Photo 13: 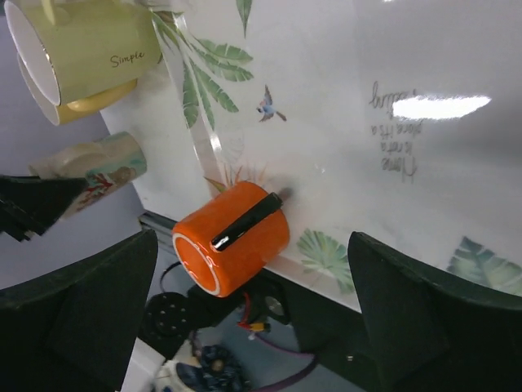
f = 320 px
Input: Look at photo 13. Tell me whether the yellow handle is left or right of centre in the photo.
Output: Left
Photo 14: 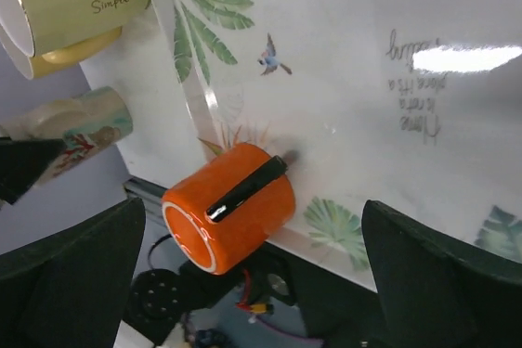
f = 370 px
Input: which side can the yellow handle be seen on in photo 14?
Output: Left
